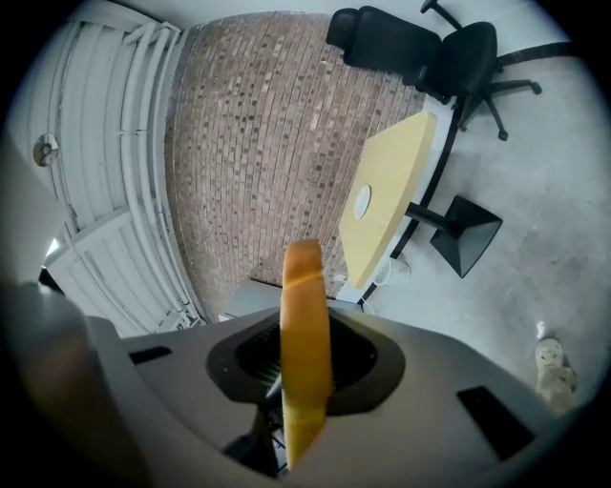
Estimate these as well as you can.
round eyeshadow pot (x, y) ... round eyeshadow pot not visible
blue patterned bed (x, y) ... not in frame
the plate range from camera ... 631 millimetres
